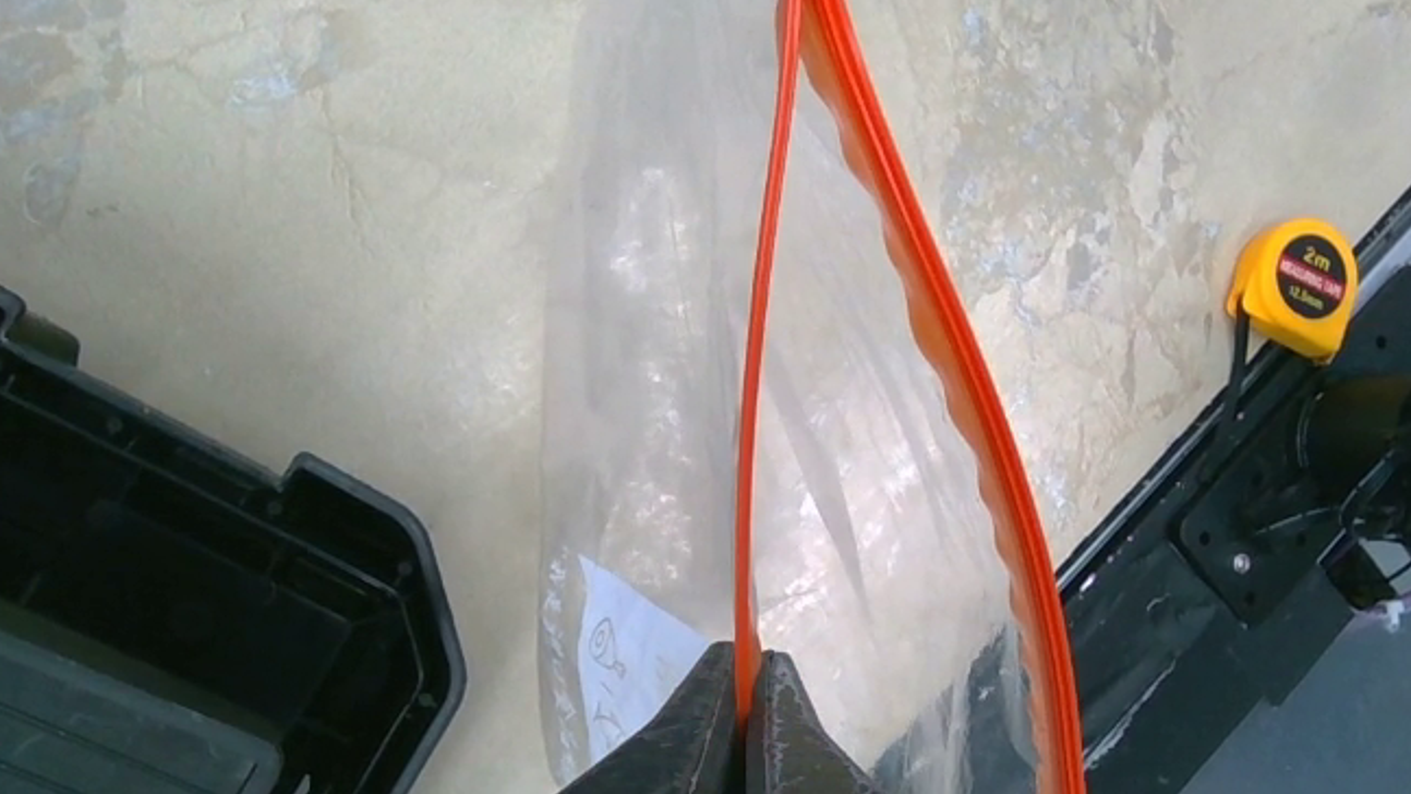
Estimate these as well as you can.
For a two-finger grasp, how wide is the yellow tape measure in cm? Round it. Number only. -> 6
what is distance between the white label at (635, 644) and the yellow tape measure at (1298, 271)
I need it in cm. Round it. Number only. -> 35
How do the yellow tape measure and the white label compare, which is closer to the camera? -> white label
